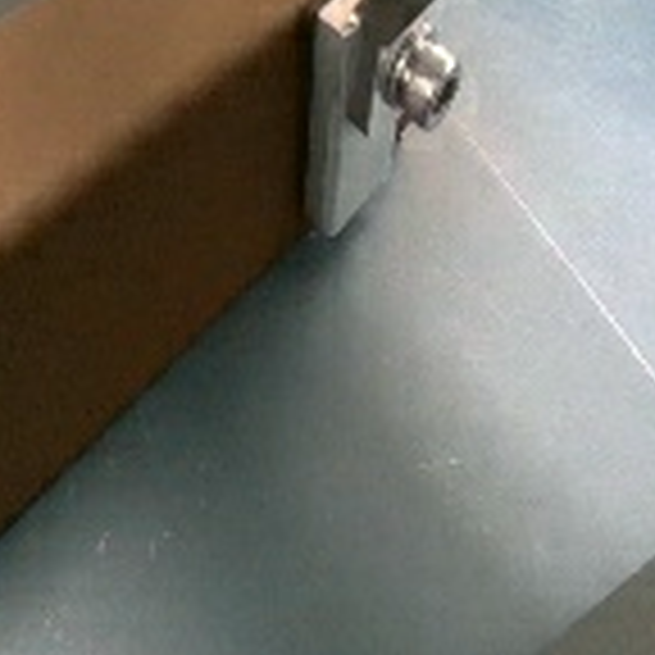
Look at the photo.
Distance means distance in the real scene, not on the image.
Q1. How far is the spot at pixel (616, 429) from the spot at pixel (334, 56)? Use a full sentence.
A1. A string stretched from the spot at pixel (616, 429) to the spot at pixel (334, 56) would measure 75 millimeters.

Q2. How much distance separates the camera from the spot at pixel (170, 11)? Use a full sentence.
A2. Along the camera's viewing axis, the spot at pixel (170, 11) is 115 millimeters out.

Q3. depth from camera for the spot at pixel (25, 297)
Use a full sentence.
A3. The distance between the lens and the spot at pixel (25, 297) is 99 millimeters.

Q4. Give me the direct distance from the spot at pixel (25, 297) to the spot at pixel (575, 607). Use a full sentence.
A4. The distance from the spot at pixel (25, 297) to the spot at pixel (575, 607) is 95 millimeters.

